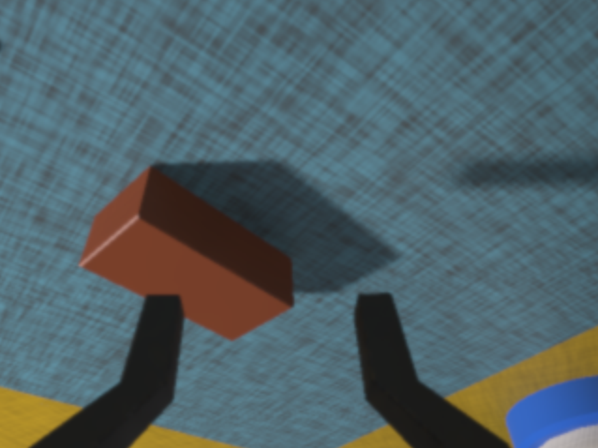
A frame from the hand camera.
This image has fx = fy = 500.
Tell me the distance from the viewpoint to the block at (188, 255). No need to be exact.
I'd estimate 0.16 m.
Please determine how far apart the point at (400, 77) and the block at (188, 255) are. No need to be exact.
That's roughly 0.08 m.
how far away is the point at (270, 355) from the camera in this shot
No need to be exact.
Looks like 0.25 m.
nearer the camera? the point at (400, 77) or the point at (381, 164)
The point at (400, 77) is the nearer one.
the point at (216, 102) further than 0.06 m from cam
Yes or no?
yes
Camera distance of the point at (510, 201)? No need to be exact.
It's roughly 0.18 m from the lens.
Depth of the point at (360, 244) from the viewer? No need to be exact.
0.19 m.
